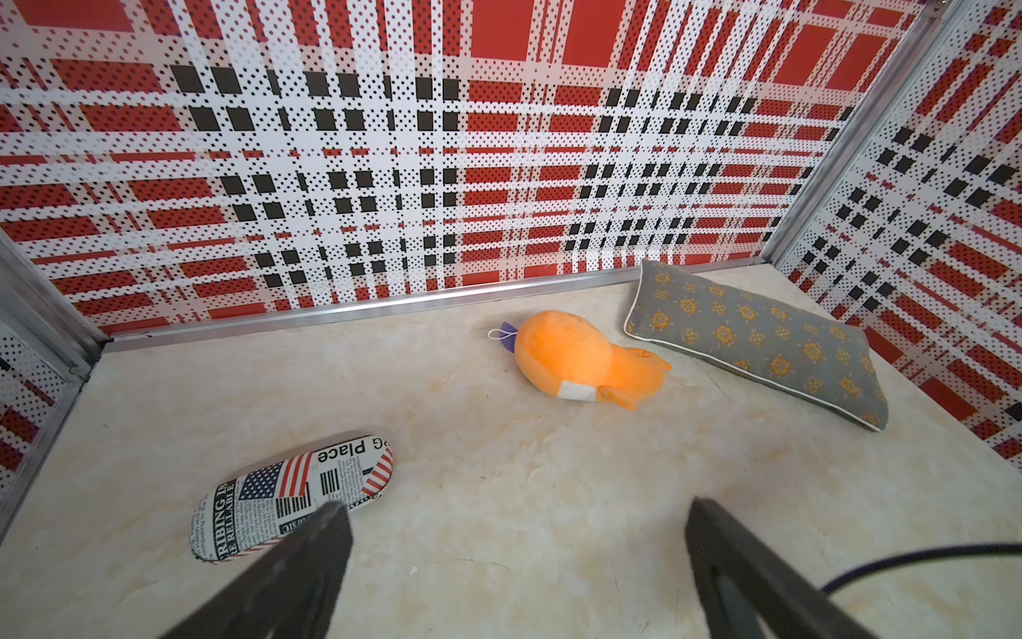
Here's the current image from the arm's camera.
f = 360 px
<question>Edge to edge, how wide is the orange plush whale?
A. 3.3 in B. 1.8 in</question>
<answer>A</answer>
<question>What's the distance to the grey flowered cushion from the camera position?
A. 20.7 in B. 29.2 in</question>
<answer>A</answer>
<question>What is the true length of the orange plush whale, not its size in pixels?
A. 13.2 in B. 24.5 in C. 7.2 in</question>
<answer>C</answer>
